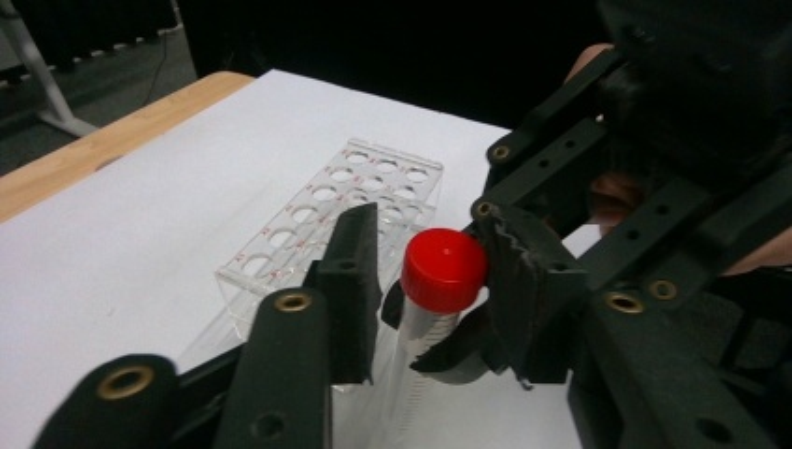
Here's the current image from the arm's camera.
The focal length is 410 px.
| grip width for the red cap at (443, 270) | 0.8 in |
